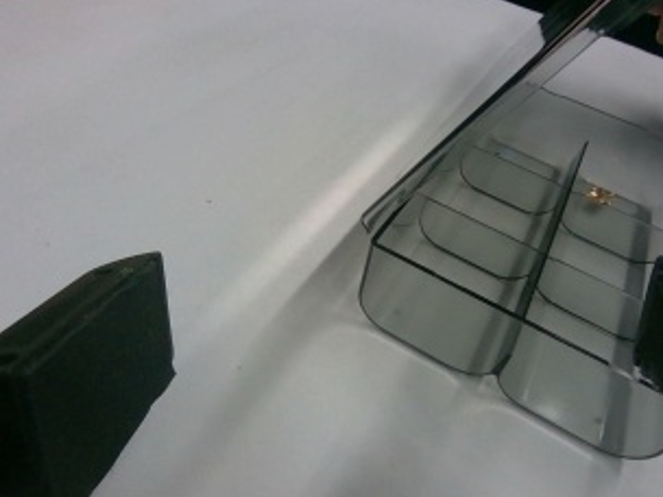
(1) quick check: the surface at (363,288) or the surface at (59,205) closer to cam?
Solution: The surface at (363,288) is closest.
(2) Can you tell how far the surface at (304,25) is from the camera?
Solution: Somewhere near 15.5 inches.
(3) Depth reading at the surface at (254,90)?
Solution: Its depth is about 12.4 inches.
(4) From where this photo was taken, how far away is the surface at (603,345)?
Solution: The depth is 8.0 inches.
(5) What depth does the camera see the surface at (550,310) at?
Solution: About 8.5 inches.
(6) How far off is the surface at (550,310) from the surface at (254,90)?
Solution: They're about 8.9 inches apart.
